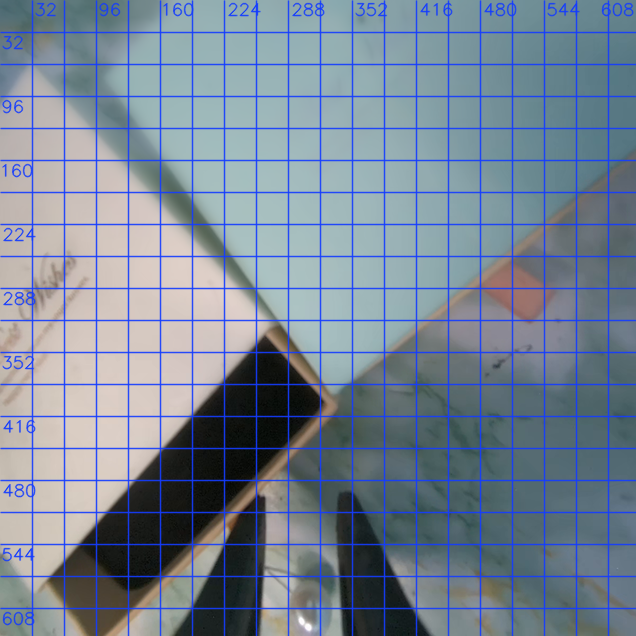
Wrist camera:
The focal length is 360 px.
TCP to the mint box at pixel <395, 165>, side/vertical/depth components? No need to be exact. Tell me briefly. 2 cm to the right, 8 cm up and 2 cm forward.
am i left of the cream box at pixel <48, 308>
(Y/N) N
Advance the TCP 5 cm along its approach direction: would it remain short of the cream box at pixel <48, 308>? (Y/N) N
